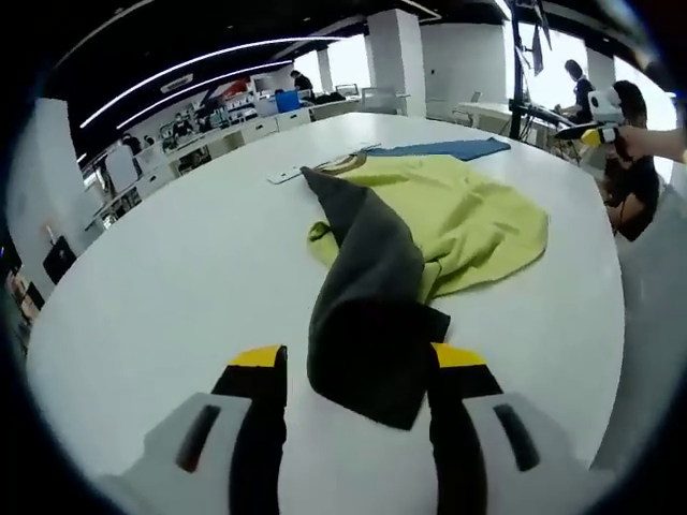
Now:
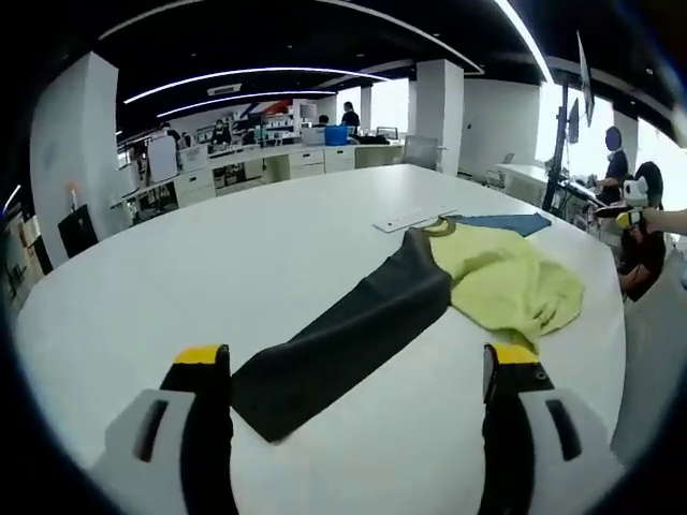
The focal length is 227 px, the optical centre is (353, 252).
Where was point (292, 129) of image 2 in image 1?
[253, 105]
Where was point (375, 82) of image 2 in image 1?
[329, 43]
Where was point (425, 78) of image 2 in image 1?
[379, 31]
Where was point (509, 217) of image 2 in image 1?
[450, 143]
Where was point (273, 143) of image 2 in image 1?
[237, 122]
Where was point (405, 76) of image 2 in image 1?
[359, 32]
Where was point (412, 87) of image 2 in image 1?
[367, 42]
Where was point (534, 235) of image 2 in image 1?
[479, 159]
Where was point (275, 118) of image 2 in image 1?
[235, 98]
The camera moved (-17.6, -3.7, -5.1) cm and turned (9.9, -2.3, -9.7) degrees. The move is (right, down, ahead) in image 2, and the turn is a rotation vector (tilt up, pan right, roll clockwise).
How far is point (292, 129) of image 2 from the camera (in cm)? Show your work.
In image 1: (253, 105)
Lens distortion: too large to triangulate
Depth by eye ≈ 522.3 cm
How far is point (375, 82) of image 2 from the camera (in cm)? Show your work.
In image 1: (329, 43)
Lens distortion: too large to triangulate
Depth by eye ≈ 489.5 cm
